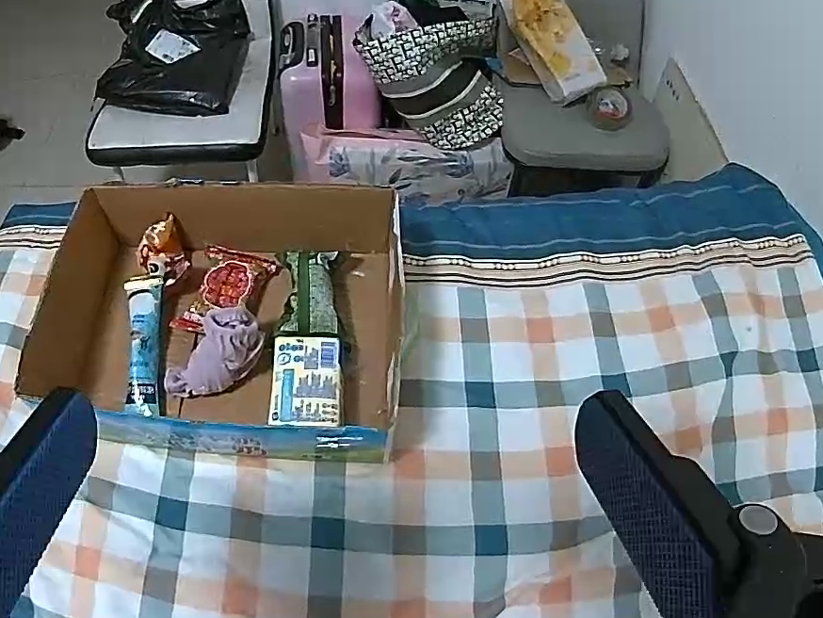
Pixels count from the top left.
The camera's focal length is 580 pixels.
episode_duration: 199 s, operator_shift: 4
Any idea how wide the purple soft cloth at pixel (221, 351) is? 5.4 centimeters
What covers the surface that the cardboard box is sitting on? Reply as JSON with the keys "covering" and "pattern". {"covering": "cloth", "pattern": "checked"}
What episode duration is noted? The noted episode duration is 199 s.
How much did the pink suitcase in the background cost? Can't tell from the photo
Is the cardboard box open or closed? Open at the top
